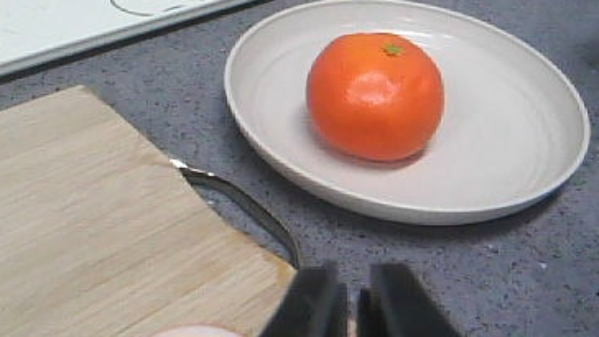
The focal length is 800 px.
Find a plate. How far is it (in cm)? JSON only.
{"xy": [510, 140], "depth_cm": 45.7}
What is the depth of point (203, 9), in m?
0.512
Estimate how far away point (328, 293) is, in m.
0.112
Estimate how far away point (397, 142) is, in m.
0.401
